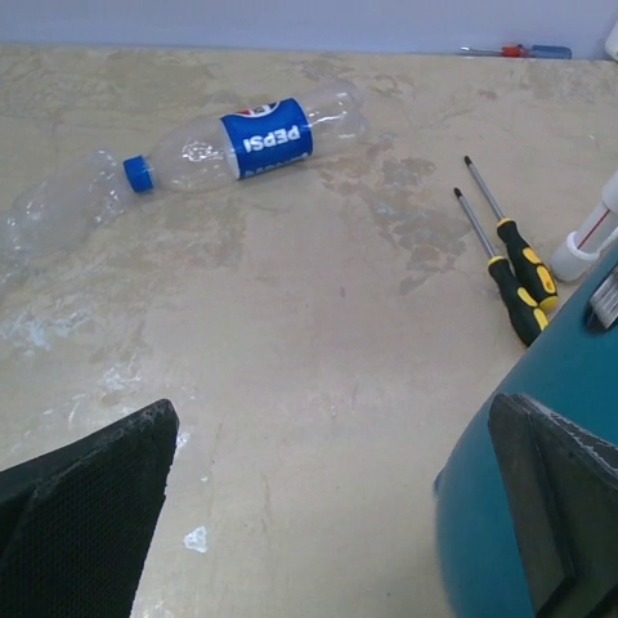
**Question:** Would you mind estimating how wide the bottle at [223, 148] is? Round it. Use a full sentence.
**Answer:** The real width of the bottle at [223, 148] is roughly 2 inches.

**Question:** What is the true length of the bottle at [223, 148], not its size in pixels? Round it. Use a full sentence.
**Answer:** Lengthwise, the bottle at [223, 148] comes in at around 9 inches.

